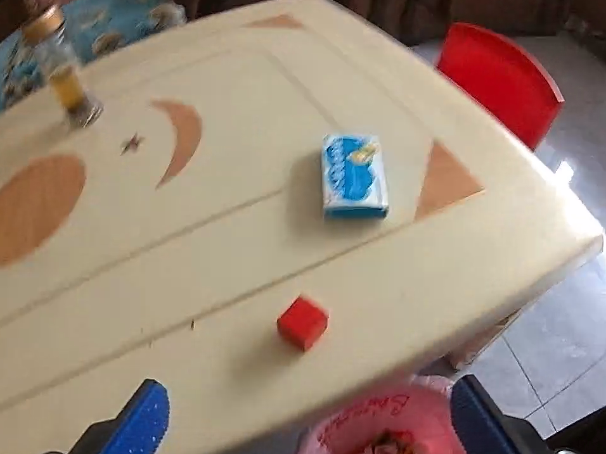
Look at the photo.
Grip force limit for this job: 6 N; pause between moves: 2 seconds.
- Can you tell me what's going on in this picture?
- A gripper's view looks over a cream table with inlaid brown shapes, holding a small cube, a little box and a glass jar, with a chair and a pink bin nearby.
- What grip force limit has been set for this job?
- 6 N
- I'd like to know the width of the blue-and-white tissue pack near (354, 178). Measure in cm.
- That'd be about 6.3 centimeters.
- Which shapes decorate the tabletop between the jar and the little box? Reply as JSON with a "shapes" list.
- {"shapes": ["crescent moon", "star"]}
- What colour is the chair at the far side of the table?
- The chair is red.
